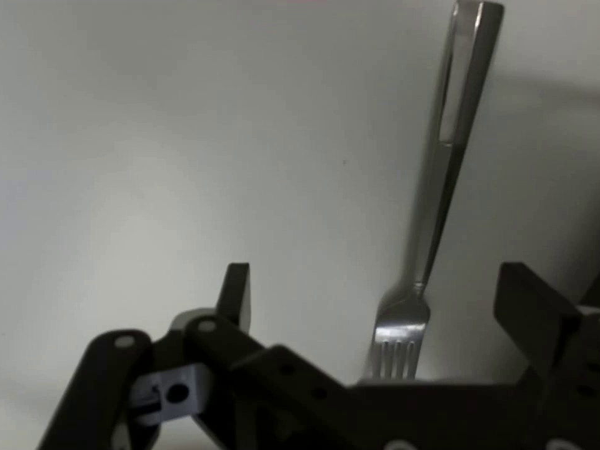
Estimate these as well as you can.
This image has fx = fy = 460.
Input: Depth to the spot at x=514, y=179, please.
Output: It's 8.3 inches away.
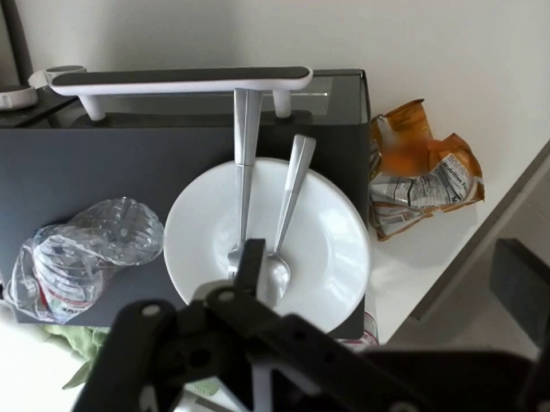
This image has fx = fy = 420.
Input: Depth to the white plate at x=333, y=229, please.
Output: It's 12.9 inches away.
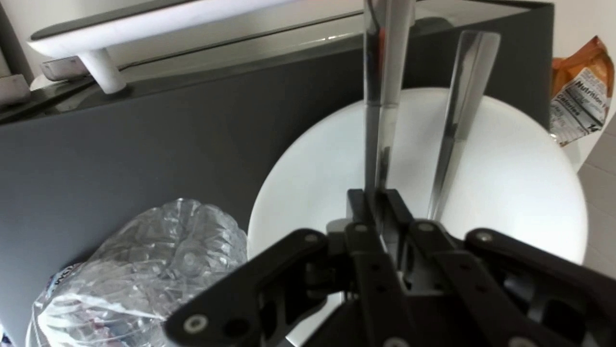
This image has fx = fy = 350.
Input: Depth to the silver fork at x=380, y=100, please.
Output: It's 5.7 inches away.
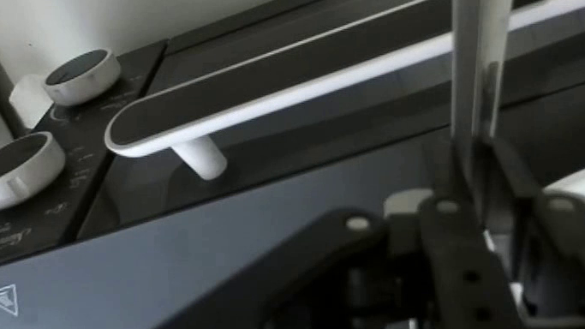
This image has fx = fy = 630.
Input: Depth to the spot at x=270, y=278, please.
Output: It's 4.2 inches away.
